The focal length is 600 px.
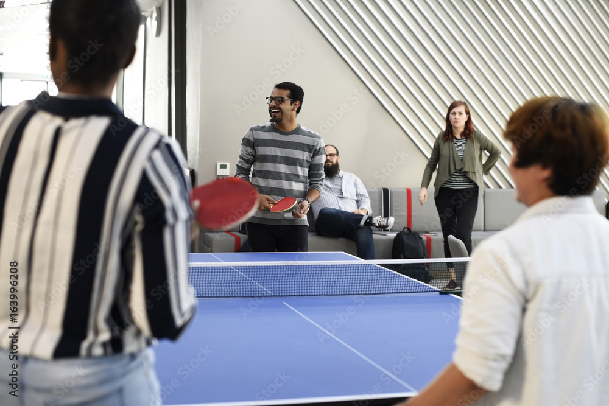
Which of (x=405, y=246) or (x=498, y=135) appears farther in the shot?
(x=498, y=135)

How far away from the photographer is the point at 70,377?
0.94 m

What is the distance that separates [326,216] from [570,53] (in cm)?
426

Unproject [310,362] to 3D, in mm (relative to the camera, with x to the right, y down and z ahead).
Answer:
(18, 505, 1908)

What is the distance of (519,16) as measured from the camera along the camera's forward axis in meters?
7.79

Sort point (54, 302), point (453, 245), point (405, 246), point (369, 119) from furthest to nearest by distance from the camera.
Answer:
point (369, 119), point (405, 246), point (453, 245), point (54, 302)

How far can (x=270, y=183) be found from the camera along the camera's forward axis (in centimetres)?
394

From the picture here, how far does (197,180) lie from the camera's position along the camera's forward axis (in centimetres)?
683

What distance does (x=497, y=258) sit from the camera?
1.00m

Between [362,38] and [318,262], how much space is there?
4.71 m

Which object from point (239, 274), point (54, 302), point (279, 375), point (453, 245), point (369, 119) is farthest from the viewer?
point (369, 119)

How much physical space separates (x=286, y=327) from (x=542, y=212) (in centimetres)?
146

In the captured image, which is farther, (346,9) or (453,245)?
(346,9)

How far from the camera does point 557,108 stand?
1028 mm

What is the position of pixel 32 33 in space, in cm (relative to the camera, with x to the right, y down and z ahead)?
(-532, -333, 1180)

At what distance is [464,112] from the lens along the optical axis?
538cm

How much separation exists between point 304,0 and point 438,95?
6.64ft

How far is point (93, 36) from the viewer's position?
98cm

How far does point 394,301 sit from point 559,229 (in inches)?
73.5

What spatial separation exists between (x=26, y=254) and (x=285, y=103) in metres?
3.11

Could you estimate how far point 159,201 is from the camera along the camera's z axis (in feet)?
3.01

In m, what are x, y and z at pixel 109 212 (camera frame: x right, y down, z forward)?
(-0.30, 0.01, 0.92)

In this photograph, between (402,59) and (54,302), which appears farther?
(402,59)
